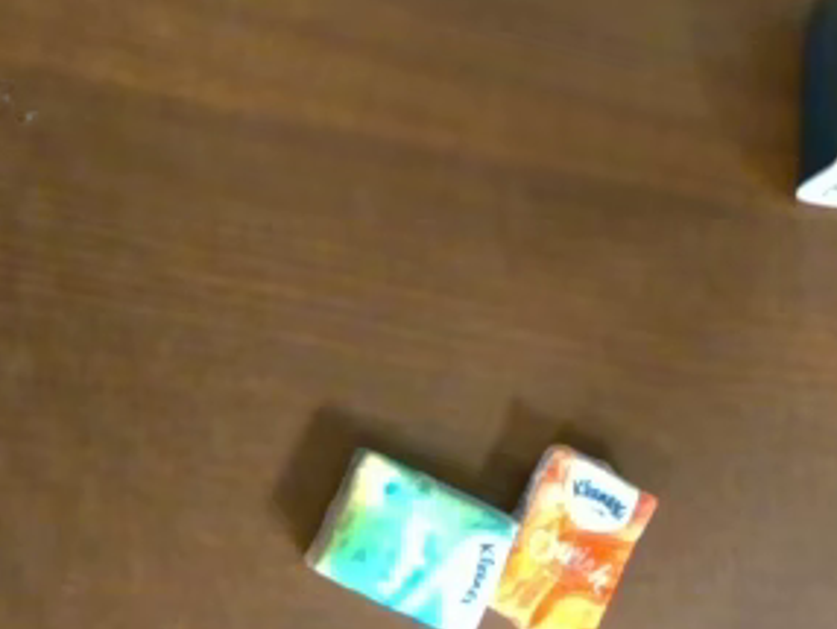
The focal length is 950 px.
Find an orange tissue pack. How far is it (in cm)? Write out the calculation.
Location: (586, 510)
Opposite edges: (522, 529), (620, 576)
Size in the image = √((620 − 522)² + (576 − 529)²) = 109 px
True size ≈ 4.5 cm
Depth = focal length × true size / size in the image = 950 × 4.5 / 109 = 39.2 cm
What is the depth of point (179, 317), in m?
0.414
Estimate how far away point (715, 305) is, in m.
0.484
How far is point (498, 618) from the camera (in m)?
0.426
